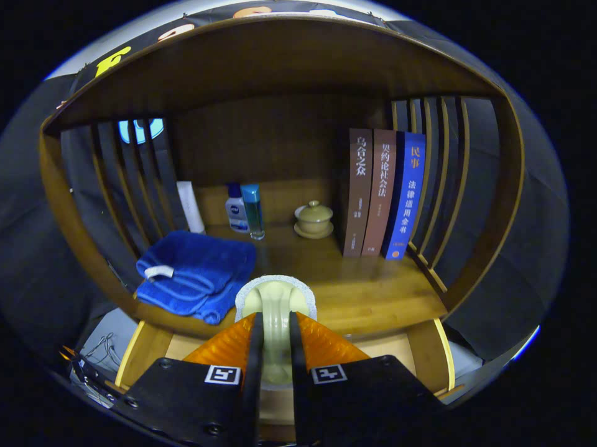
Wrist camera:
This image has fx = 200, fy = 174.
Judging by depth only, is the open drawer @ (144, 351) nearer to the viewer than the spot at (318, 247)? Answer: yes
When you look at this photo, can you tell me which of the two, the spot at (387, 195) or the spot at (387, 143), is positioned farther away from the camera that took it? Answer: spot at (387, 195)
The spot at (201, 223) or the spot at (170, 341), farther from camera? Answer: spot at (201, 223)
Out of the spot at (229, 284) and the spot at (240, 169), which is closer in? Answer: spot at (229, 284)
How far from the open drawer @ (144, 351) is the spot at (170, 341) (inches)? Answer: 3.6
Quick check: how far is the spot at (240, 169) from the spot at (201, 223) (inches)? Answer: 7.0
